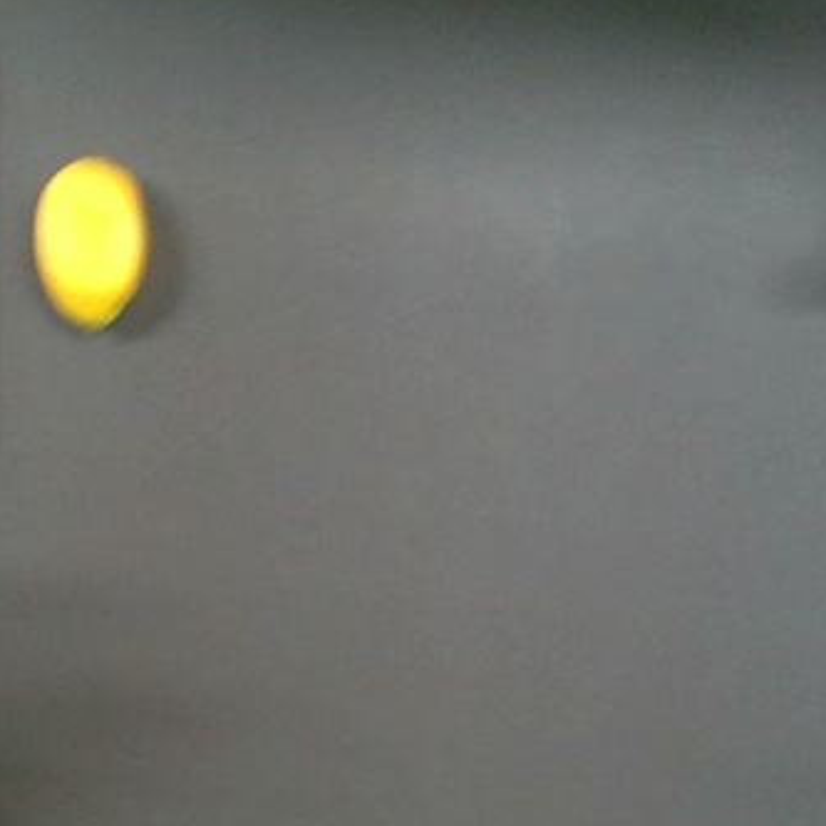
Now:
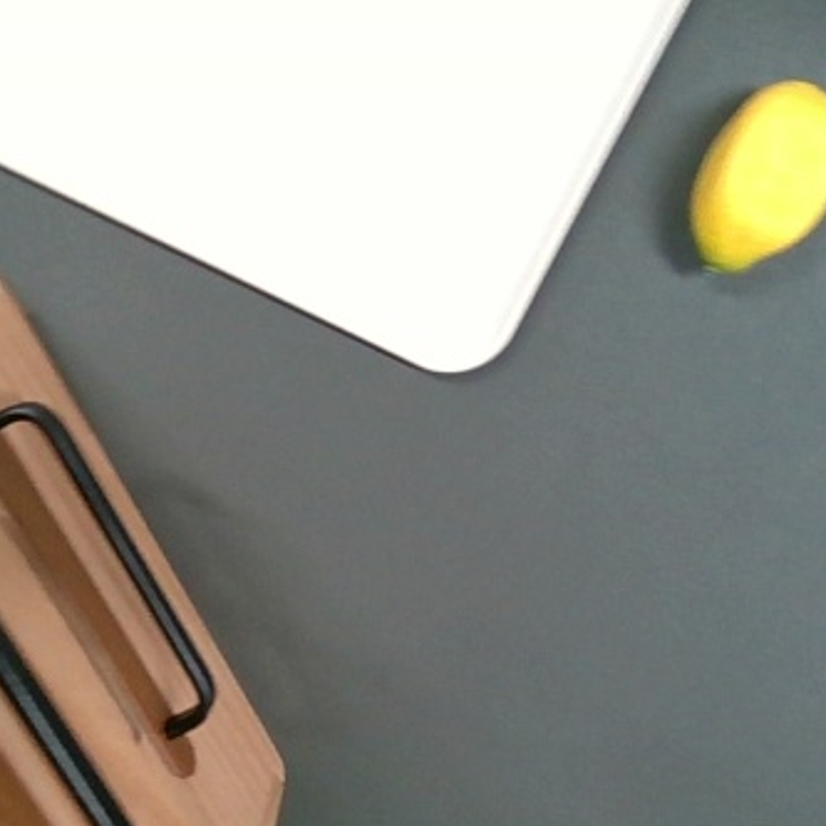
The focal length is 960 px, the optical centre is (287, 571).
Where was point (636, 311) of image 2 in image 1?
[67, 382]
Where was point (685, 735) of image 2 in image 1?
[301, 715]
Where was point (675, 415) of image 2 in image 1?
[144, 452]
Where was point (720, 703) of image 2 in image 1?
[314, 676]
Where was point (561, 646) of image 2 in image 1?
[156, 681]
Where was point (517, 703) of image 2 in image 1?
[146, 745]
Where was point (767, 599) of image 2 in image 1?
[302, 572]
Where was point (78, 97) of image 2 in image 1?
out of view
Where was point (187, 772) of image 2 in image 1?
out of view
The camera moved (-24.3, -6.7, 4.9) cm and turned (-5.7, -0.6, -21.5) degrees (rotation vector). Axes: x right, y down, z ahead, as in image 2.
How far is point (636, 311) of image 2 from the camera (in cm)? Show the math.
Same point in image 1: (67, 382)
Lens distortion: small
Without the rotation = (67, 382) rotated by (5.7, 0.6, 21.5) degrees = (176, 215)
Disparity in x = 176 - 636 = -460 px
Pixels from centre = 176 - 287 = -111 px
Depth = (focal length * move right - pixels from centre * move ahead) / disparity = (960 * (-24.3) - (-111) * 4.9) / (-460) = (-23328 - (-543.9)) / (-460) = -22784.1 / (-460) = 49.5 cm
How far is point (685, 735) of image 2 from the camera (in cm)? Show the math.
Same point in image 1: (301, 715)
Lens distortion: small
Without the rotation = (301, 715) rotated by (5.7, 0.6, 21.5) degrees = (275, 618)
Disparity in x = 275 - 685 = -410 px
Pixels from centre = 275 - 287 = -12 px
Depth = (focal length * move right - pixels from centre * move ahead) / disparity = (960 * (-24.3) - (-12) * 4.9) / (-410) = (-23328 - (-58.8)) / (-410) = -23269.2 / (-410) = 56.8 cm
